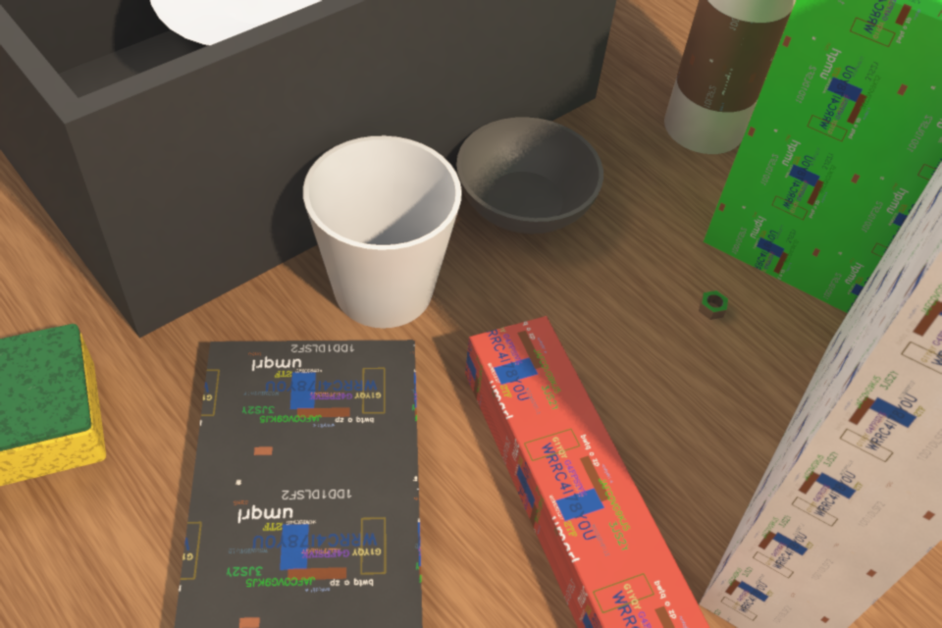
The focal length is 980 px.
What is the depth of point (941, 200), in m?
0.37
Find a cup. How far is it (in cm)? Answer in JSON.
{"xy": [382, 211], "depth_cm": 61.3}
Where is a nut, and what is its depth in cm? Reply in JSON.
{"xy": [716, 300], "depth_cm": 62.9}
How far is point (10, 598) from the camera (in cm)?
48.8
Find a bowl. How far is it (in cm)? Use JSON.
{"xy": [529, 174], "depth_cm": 68.7}
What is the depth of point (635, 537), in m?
0.49
